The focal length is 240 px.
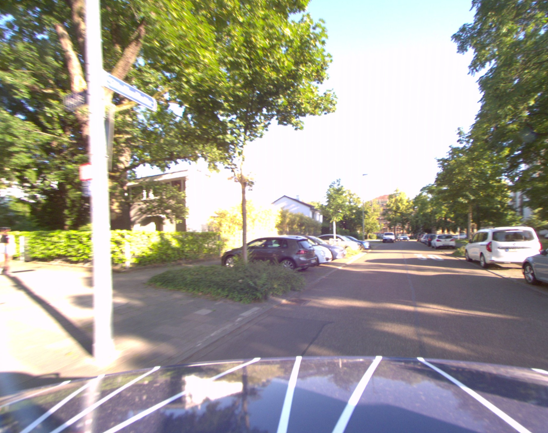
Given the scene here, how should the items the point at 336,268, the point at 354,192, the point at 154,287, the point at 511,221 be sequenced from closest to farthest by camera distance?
1. the point at 154,287
2. the point at 336,268
3. the point at 511,221
4. the point at 354,192

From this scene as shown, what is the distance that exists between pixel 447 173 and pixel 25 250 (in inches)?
973

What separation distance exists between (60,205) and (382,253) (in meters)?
24.2

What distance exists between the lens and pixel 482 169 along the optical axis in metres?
13.4

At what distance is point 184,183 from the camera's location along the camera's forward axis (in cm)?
1890

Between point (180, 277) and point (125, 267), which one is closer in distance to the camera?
point (180, 277)

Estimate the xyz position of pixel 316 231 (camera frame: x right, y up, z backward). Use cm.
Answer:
(539, -194, -2855)

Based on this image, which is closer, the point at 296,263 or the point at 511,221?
the point at 296,263

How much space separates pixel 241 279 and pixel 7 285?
7772mm

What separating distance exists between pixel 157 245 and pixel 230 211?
4.97 metres

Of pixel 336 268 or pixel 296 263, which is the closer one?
pixel 296 263

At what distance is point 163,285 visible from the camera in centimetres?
697

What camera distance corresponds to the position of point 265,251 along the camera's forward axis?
928cm

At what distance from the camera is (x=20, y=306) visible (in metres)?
6.08

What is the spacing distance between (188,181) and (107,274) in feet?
31.1

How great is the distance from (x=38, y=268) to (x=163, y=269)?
20.3 feet

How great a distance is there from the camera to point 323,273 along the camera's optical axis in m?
9.59

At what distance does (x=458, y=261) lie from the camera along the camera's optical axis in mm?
12388

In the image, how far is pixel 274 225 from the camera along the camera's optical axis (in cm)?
1965

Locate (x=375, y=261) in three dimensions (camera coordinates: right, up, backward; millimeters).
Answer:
(6231, -2709, -13625)

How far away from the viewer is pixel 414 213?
68.0m

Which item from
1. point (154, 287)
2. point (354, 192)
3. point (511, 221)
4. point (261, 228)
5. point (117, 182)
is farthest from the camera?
point (354, 192)

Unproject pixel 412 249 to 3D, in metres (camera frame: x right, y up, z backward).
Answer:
(13.93, -3.28, -22.11)
